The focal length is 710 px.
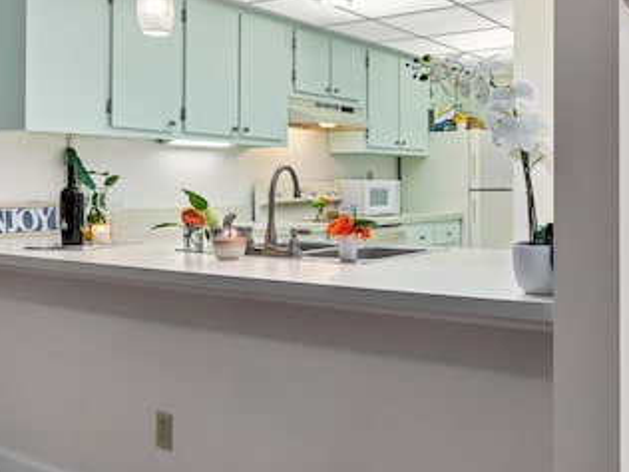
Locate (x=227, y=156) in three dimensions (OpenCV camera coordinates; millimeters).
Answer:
(-543, -524, 4714)

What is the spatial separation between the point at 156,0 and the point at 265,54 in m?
1.86

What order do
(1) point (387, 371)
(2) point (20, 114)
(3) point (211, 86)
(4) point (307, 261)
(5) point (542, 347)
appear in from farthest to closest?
(3) point (211, 86), (2) point (20, 114), (4) point (307, 261), (1) point (387, 371), (5) point (542, 347)

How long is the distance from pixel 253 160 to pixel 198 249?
2.22 metres

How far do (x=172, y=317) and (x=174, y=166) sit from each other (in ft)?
6.72

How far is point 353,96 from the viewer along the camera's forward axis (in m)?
5.15

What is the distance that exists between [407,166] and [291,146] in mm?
1379

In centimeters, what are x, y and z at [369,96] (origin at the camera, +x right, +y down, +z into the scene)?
(42, -106, 533)

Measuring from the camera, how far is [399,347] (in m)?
1.88

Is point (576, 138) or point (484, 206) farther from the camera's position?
point (484, 206)

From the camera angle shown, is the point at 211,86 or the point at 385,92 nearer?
the point at 211,86

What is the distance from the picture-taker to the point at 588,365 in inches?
52.4

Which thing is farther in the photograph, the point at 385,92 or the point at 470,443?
the point at 385,92

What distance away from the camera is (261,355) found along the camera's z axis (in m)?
2.21

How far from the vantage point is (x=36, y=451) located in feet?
9.93

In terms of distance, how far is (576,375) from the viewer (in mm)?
1346

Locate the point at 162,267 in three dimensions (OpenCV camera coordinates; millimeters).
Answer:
(-446, 91, 2246)

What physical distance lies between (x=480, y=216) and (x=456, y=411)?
4080mm

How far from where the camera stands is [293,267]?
2.19m

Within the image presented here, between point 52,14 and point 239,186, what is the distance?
183cm

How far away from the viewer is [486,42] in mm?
4932

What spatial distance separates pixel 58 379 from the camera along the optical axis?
115 inches

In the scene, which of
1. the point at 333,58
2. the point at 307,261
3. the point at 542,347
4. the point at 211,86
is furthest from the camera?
the point at 333,58
